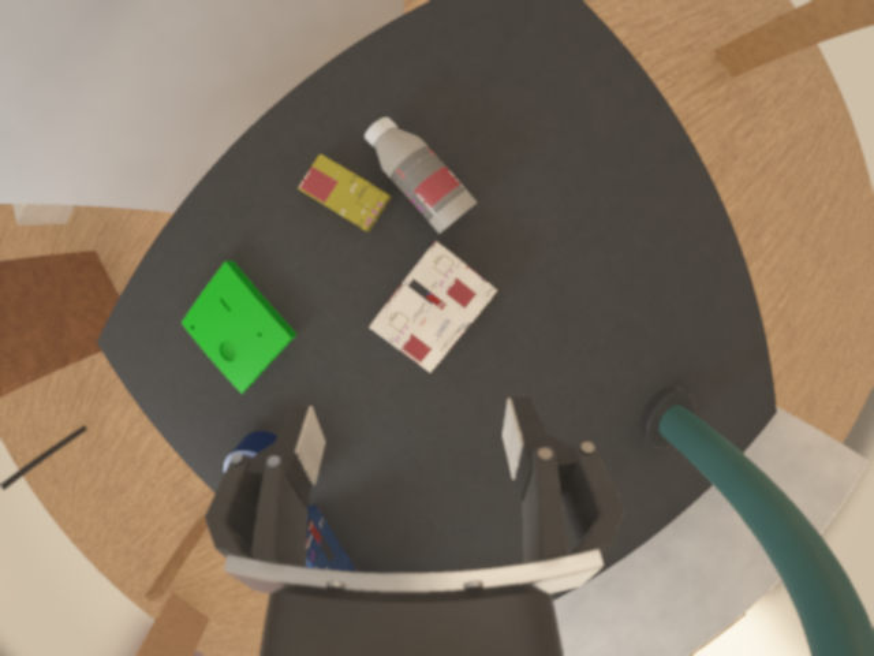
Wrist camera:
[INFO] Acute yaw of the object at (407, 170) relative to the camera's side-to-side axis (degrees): 50
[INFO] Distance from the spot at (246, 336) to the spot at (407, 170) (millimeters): 240
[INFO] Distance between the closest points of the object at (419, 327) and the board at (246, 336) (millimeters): 87
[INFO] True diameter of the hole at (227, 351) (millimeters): 24
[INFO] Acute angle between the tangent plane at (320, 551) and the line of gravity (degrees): 0
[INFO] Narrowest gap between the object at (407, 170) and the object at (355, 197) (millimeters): 12
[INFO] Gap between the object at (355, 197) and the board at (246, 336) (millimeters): 111
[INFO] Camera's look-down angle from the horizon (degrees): 77
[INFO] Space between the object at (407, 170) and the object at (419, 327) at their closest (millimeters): 8
